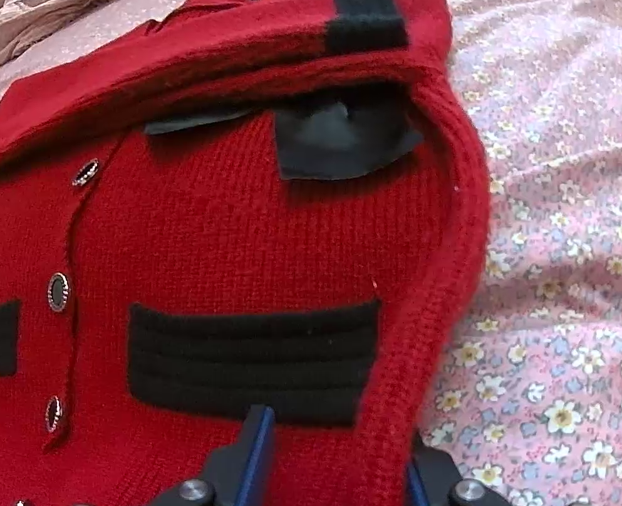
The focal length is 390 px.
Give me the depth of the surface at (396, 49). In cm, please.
17.1 cm
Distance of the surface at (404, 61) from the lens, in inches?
6.5 in
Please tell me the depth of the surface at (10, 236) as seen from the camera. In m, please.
0.196 m
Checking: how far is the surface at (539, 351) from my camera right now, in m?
0.111 m
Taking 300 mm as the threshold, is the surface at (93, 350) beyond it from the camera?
No
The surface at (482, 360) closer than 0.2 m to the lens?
Yes
